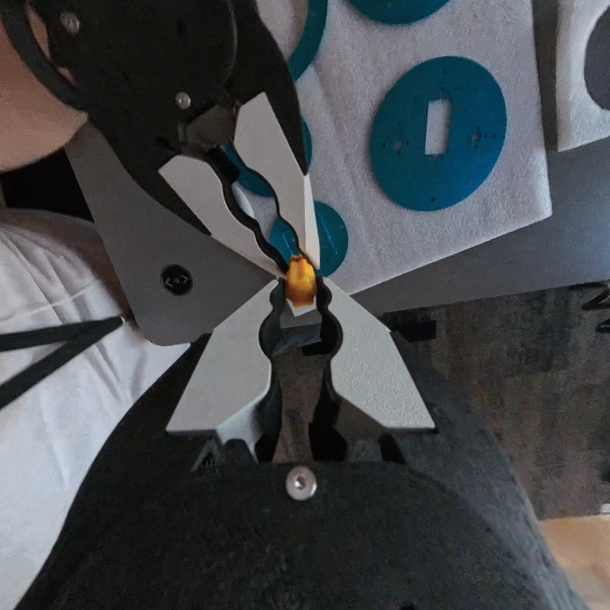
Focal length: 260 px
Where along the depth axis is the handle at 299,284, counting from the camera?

The handle at 299,284 sits about 12.7 cm away.

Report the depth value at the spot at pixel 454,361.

Maybe 110.7 cm.

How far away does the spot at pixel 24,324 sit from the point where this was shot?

The camera is 23.1 cm from the spot at pixel 24,324.

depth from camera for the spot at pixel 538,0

Depth: 20.5 cm.

